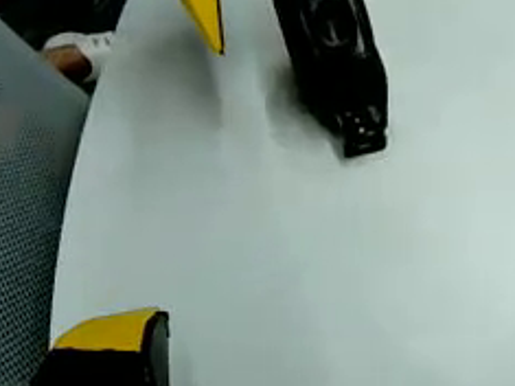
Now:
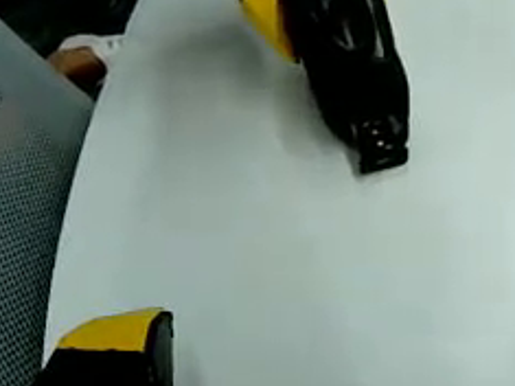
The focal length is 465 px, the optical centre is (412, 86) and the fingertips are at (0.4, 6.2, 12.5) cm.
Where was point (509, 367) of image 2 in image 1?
[485, 366]
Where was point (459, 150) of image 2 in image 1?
[433, 142]
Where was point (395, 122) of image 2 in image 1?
[375, 112]
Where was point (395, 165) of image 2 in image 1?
[376, 150]
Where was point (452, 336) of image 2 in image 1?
[430, 334]
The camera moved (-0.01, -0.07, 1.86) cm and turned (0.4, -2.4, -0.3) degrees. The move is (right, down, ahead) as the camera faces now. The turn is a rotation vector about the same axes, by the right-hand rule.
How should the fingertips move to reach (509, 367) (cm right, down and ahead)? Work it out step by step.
In image 1: (485, 366)
Lens distortion: too large to triangulate
Depth by eye ≈ 13.6 cm
Right of the camera ≈ 3.3 cm
Down from the camera ≈ 9.6 cm
Offset = (right, down, depth) − fingertips = (3.3, 9.6, 13.6) − (0.4, 6.2, 12.5) = (2.9, 3.4, 1.1) cm
Between the fingers? no
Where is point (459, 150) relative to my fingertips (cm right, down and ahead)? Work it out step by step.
In image 1: (433, 142)
Lens distortion: small
With the camera's turn undone = (433, 142) rotated by (-0.4, 2.4, 0.3) degrees = (452, 146)
Disparity in x = 452 − 459 = -7 px, too small to triangulate
Depth by eye ≈ 21.8 cm
Right of the camera = (x − centre x) × depth / focal length = (459 − 412) × 21.8 / 465 = 2.2 cm
Down from the camera = (y − centre y) × depth / focal length = (150 − 86) × 21.8 / 465 = 3.0 cm
Offset = (right, down, depth) − fingertips = (2.2, 3.0, 21.8) − (0.4, 6.2, 12.5) = (1.8, -3.2, 9.3) cm
Between the fingers? no
